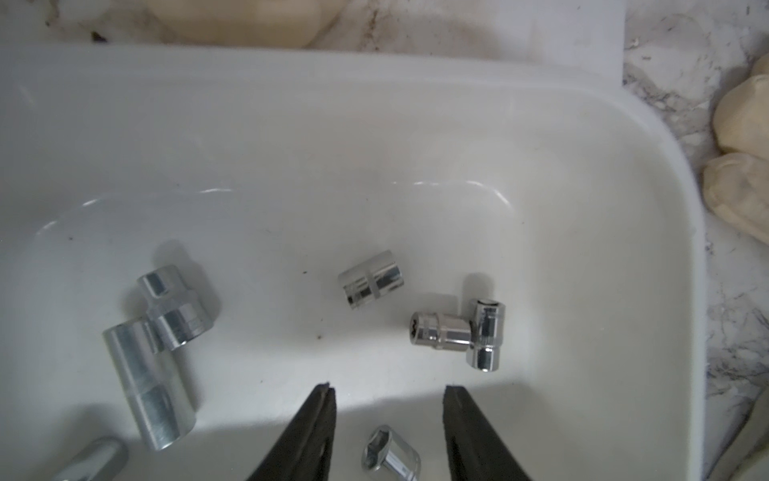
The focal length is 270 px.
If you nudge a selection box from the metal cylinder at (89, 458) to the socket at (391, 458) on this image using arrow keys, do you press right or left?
right
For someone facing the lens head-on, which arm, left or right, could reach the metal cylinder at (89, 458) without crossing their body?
right
